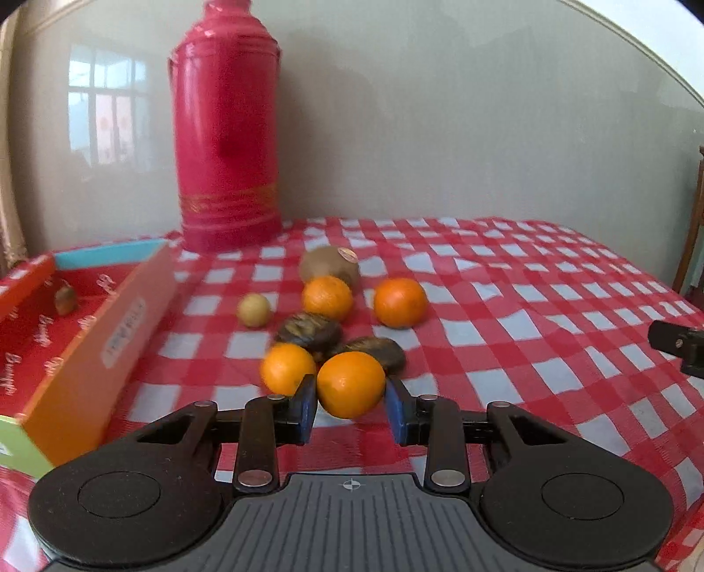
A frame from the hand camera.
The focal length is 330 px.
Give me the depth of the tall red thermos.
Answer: It's 306 mm away.
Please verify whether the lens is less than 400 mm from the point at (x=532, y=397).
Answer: yes
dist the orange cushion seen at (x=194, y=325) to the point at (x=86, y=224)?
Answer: No orange cushion in view, so I can't say.
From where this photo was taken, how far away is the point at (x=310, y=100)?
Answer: Close to 444 mm.
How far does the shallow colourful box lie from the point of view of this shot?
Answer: Looks like 157 mm.
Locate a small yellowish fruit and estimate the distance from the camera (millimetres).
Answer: (x=254, y=309), 242 mm
